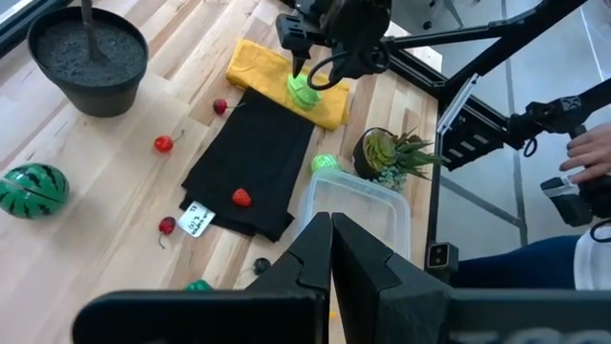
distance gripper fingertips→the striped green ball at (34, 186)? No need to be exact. ~37 cm.
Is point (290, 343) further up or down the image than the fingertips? Down.
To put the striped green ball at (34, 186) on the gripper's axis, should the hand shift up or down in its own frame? Down.
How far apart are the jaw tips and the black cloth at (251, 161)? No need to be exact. ~40 cm.
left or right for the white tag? Left.
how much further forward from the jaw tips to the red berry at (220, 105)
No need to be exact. ~42 cm.
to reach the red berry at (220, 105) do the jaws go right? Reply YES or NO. NO.
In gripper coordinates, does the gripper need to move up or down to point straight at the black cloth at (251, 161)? Down.
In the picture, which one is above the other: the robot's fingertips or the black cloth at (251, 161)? The black cloth at (251, 161).
